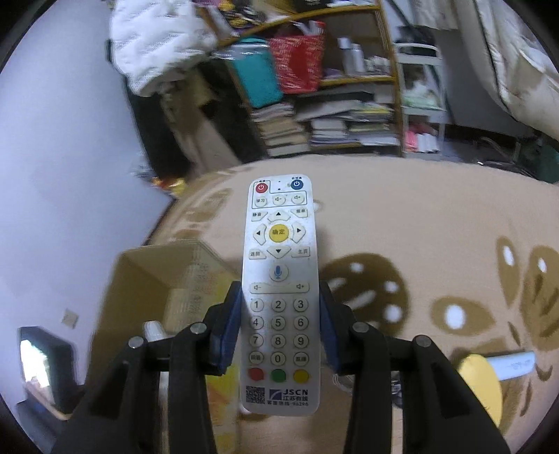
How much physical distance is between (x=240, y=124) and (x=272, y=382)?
1152 mm

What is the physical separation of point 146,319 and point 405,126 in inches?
41.97

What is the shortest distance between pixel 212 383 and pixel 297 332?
0.373 ft

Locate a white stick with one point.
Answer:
(514, 365)

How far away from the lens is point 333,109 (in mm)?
830

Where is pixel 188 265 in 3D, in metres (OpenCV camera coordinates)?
(-0.101, 0.038, 0.220)

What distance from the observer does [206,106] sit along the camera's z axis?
2.818ft

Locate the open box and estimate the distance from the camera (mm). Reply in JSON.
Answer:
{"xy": [154, 279], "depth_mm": 261}

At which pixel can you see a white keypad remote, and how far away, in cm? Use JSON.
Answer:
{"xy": [280, 293], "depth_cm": 10.9}

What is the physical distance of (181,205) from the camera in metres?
0.483

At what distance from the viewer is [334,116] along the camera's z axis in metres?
0.854

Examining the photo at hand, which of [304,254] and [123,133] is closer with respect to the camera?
[304,254]

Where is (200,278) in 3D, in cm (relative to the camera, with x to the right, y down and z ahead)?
(-6.6, 3.9, 16.7)

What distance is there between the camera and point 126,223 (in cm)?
94.4

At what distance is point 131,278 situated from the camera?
22.5 cm

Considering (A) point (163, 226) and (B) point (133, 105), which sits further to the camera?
(B) point (133, 105)

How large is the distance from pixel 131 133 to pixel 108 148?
0.153 meters

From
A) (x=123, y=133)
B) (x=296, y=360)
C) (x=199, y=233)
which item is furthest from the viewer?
(x=123, y=133)

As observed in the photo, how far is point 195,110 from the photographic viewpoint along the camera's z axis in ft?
2.703

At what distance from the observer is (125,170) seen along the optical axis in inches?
34.86
